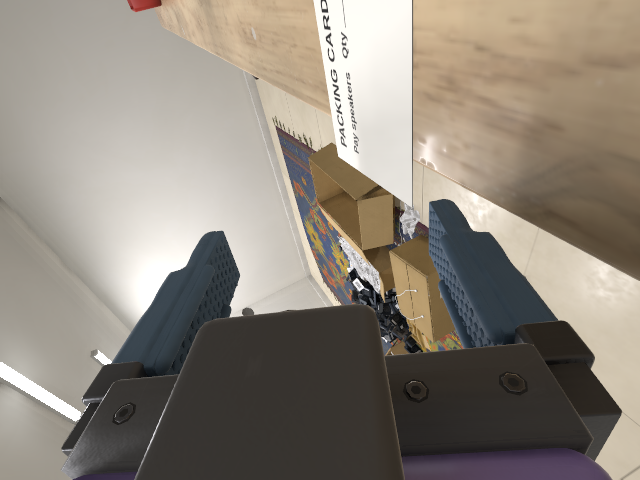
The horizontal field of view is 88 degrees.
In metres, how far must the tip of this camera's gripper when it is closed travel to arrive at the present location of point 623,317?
1.297

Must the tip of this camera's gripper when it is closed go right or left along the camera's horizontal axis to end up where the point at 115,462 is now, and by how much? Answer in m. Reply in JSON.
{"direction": "left", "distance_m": 0.042}

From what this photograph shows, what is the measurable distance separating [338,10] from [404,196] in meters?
0.091

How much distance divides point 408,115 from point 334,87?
0.064 metres

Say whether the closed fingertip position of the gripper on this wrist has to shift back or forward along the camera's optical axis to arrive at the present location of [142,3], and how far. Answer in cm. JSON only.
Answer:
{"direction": "forward", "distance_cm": 54.9}

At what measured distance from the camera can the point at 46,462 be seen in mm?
2263

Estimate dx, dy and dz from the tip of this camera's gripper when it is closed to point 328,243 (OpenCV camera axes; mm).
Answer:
(93, 39, 3592)

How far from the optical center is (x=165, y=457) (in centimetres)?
3.9

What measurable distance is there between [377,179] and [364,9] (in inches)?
3.15

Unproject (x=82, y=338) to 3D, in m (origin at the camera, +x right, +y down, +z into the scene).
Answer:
(-2.419, 1.003, 3.372)

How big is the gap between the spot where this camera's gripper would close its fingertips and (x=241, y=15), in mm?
234

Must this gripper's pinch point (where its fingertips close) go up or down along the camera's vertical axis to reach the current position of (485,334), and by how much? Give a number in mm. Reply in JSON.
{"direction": "down", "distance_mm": 25}

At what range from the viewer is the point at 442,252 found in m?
0.130

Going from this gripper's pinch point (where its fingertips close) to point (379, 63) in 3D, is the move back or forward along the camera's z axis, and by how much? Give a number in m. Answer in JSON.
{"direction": "back", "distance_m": 0.018}

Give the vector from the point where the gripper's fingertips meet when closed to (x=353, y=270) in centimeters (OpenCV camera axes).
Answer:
(28.1, 25.9, 265.5)

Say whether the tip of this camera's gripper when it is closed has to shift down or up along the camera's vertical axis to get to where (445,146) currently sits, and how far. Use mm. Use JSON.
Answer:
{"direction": "up", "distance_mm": 36}

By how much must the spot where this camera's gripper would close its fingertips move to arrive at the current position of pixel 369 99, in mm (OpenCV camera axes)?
(20, -68, 1)

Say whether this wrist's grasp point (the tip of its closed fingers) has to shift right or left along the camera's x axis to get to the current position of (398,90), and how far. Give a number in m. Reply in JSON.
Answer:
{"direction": "right", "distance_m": 0.029}

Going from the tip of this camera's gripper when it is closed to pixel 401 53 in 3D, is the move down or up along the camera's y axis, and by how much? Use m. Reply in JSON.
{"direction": "up", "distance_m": 0.071}

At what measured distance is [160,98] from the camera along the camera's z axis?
10.834 ft
